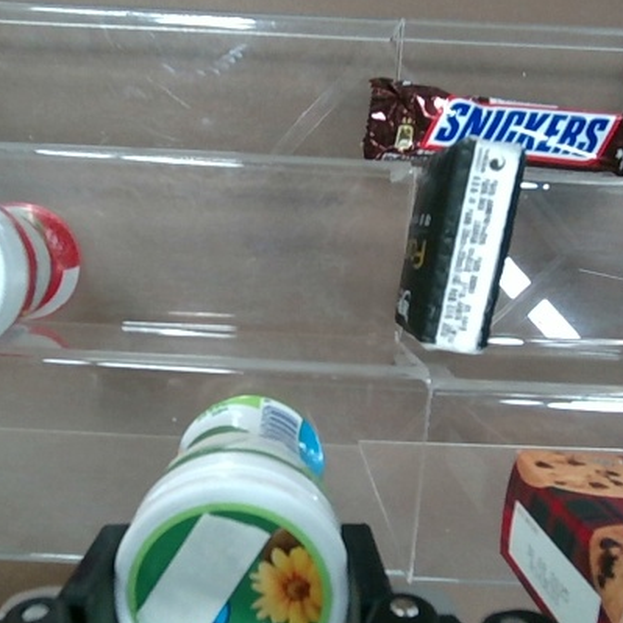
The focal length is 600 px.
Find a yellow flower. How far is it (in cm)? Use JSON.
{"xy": [284, 587], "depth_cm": 13.4}
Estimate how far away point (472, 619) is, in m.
0.386
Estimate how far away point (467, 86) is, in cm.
33.9
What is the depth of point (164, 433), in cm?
22.0
